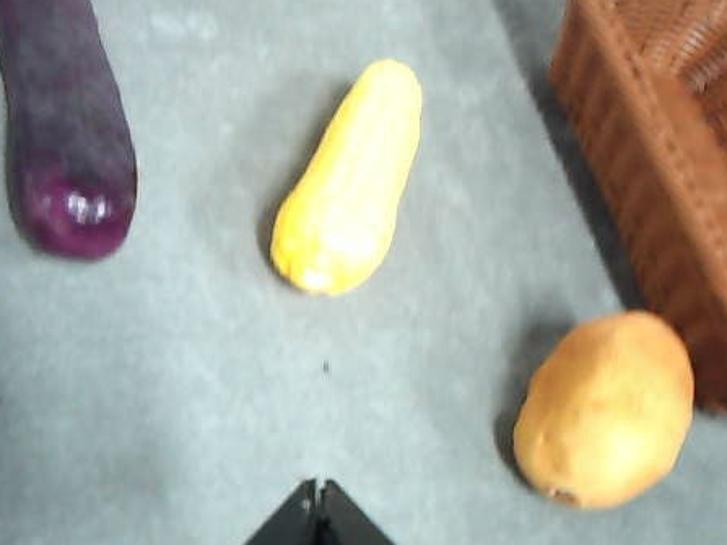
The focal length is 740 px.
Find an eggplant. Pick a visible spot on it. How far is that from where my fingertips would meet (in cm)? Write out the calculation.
Where the fingertips would meet: pixel (317, 504), depth ≈ 13.3 cm
Eggplant: pixel (64, 119), depth ≈ 23.7 cm
Ahead = object depth - fingertip depth = 23.7 - 13.3 = 10.4 cm
Right of the fingertips ≈ -8.1 cm
Down from the fingertips ≈ -10.3 cm
Straight-line distance = sqrt(ahead^2 + right^2 + down^2) = sqrt(10.4^2 + (-8.1)^2 + (-10.3)^2) = 16.7 cm
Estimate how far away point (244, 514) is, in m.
0.249
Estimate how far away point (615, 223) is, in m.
0.418
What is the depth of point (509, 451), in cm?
31.5
